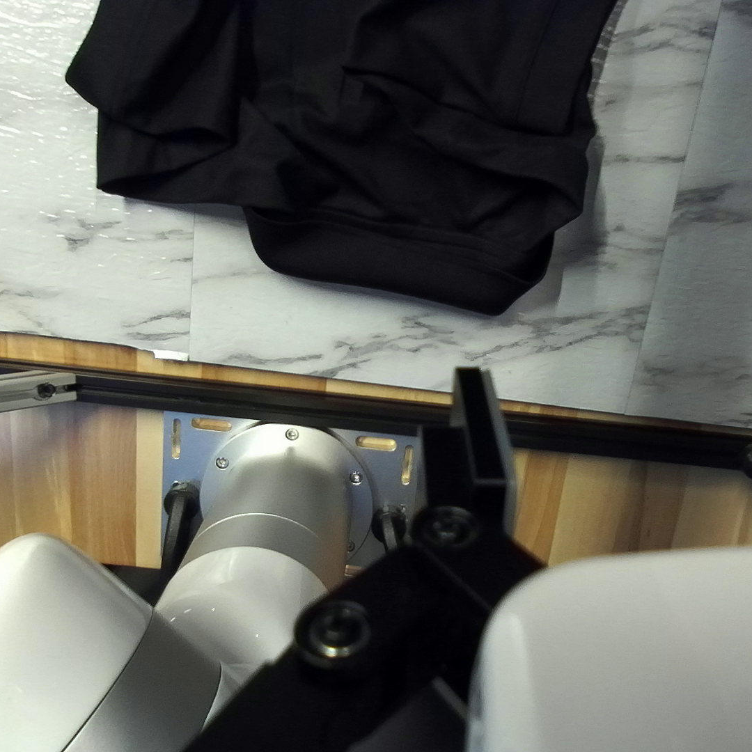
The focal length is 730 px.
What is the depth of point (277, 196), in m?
0.42
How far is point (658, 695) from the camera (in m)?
0.07
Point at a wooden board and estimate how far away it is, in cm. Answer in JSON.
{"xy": [50, 468], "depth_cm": 54.4}
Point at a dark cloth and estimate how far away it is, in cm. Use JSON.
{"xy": [370, 118], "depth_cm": 44.0}
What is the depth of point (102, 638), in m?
0.25
